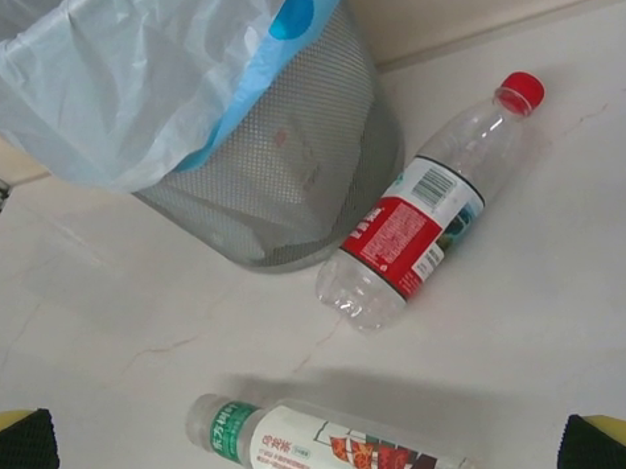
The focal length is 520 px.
sensor-to-pale plastic bag at pixel (x=119, y=54) distance: 24.4 cm
dist the red-capped bottle at pixel (x=421, y=206) to the green-capped bottle at pixel (x=336, y=457): 17.4 cm
lens-to-green-capped bottle at pixel (x=336, y=457) distance: 28.6 cm
the spot at (x=268, y=167) camera distance: 35.1 cm
proximity winner the spot at (x=91, y=118) vs the red-capped bottle at pixel (x=421, y=206): the spot at (x=91, y=118)
